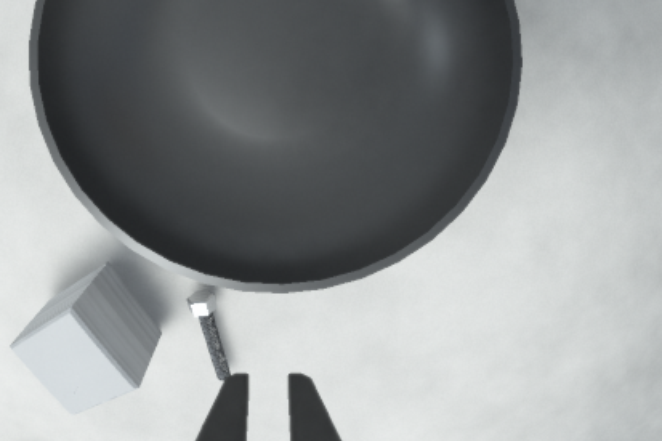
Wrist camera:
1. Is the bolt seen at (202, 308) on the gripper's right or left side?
Left.
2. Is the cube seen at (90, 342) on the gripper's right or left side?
Left.
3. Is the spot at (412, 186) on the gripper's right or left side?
Right.
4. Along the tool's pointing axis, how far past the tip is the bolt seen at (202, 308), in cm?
About 6.9 cm.
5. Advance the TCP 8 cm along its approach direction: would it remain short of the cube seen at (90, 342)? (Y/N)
N.
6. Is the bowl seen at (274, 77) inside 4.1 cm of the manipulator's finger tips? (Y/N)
N.
